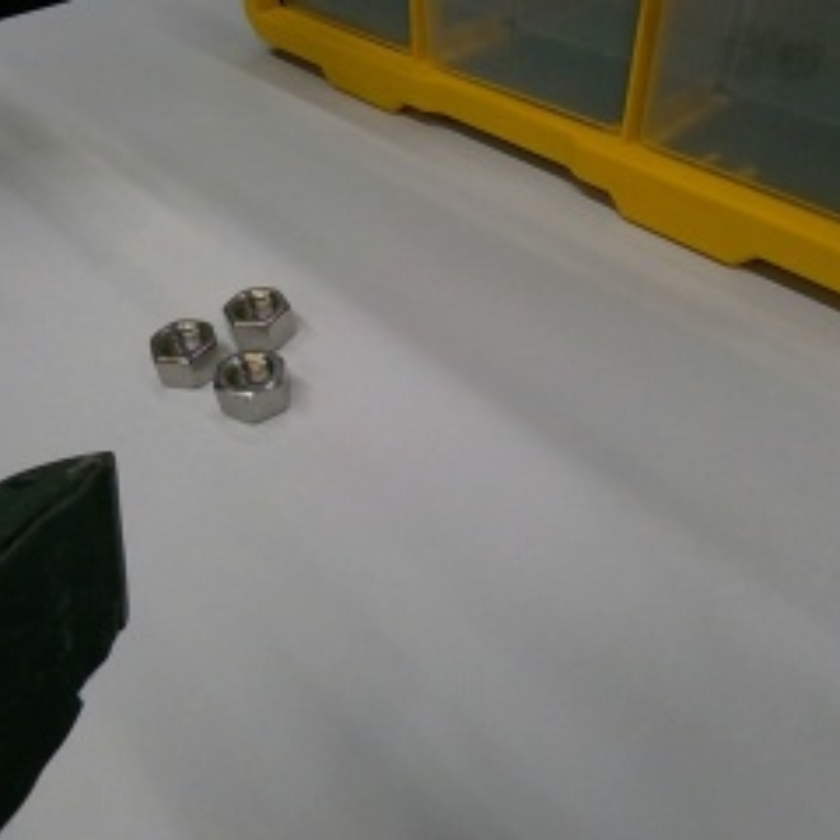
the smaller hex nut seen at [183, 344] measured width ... 0.8in
